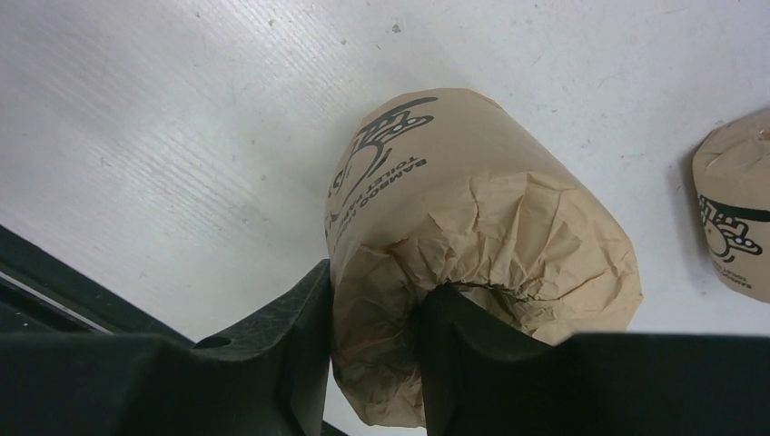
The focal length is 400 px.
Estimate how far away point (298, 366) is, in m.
0.075
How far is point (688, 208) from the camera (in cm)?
31.7
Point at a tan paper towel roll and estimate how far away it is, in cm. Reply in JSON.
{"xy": [458, 208], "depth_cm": 9.6}
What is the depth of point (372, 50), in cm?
22.5
